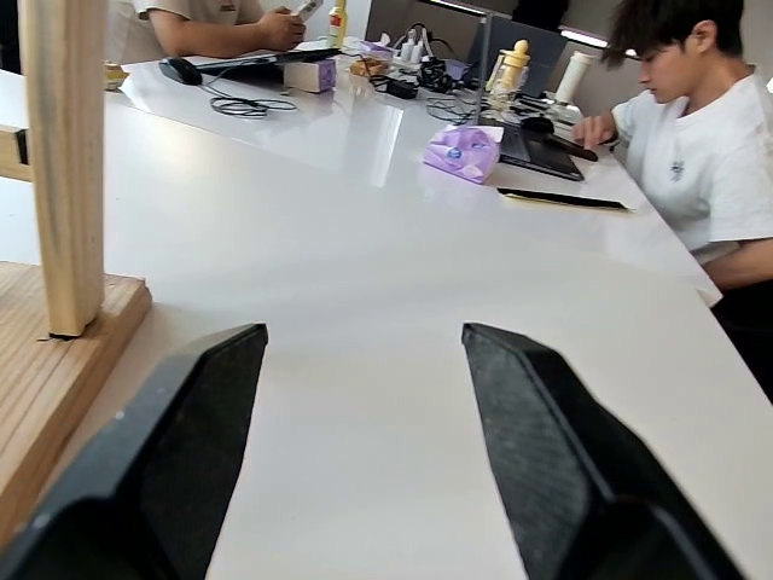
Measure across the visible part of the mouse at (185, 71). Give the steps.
Physical span ≈ 8.7 cm
Edge pixels: (162, 60), (202, 80)
Span in the image = √((202 − 162)² + (80 − 60)²) = 45 px
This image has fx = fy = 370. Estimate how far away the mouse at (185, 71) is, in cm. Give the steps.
Distance = focal length × physical span ÷ span in the image = 370 × 8.7 ÷ 45 = 71.5 cm
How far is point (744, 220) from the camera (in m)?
0.625
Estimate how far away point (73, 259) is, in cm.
19.0
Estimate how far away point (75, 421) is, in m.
0.188
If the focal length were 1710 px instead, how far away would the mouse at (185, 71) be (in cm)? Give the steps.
Distance = focal length × physical span ÷ span in the image = 1710 × 8.7 ÷ 45 = 330.6 cm
